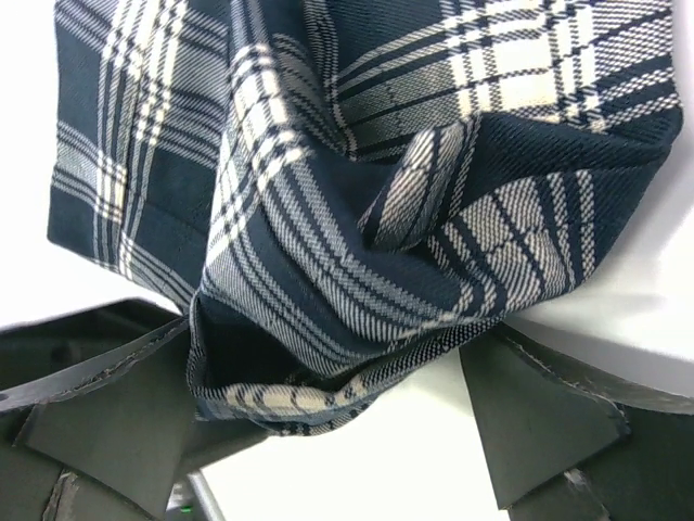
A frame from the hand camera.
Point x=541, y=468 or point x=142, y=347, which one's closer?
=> point x=541, y=468
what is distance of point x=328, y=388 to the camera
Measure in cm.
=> 10.2
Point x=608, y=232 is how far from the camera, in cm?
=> 9.1
